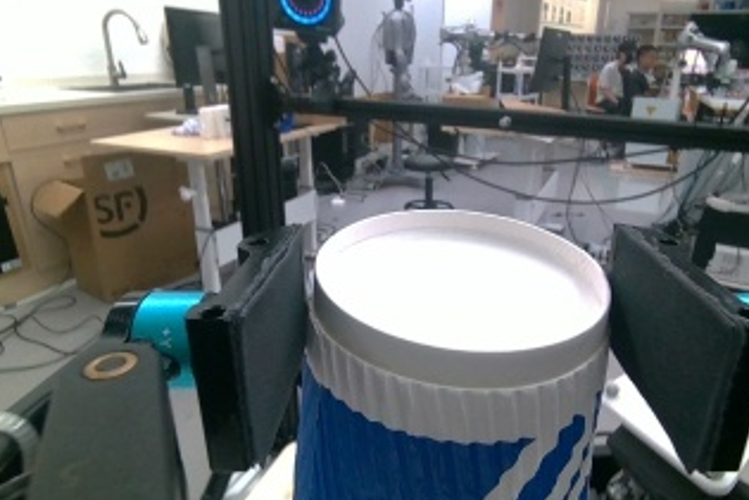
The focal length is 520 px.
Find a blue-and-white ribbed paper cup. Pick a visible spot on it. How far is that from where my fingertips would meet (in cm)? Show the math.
Where the fingertips would meet: pixel (455, 290), depth ≈ 11.4 cm
Blue-and-white ribbed paper cup: pixel (455, 370), depth ≈ 7.9 cm
Forward = object depth − fingertip depth = 7.9 − 11.4 = -3.5 cm
Right of the fingertips ≈ -0.3 cm
Down from the fingertips ≈ 1.0 cm
Distance = √(forward² + right² + down²) = √((-3.5)² + (-0.3)² + 1.0²) = 3.7 cm
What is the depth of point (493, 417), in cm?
8.0
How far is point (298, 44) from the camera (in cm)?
102.3
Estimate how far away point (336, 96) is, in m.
1.079
